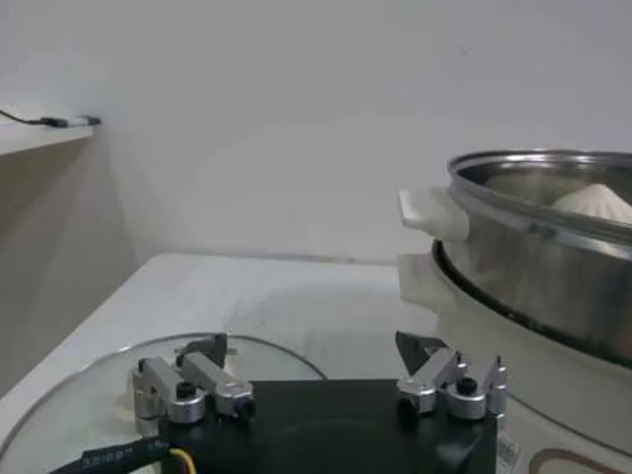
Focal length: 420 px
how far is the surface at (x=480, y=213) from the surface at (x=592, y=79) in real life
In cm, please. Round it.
Approximately 46 cm.

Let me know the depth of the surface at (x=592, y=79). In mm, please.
Approximately 594 mm.

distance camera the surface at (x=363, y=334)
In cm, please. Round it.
Approximately 51 cm.

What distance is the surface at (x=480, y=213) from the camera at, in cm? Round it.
Approximately 28 cm.

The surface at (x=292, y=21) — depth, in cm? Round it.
Approximately 59 cm.

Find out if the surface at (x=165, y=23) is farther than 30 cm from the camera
Yes.

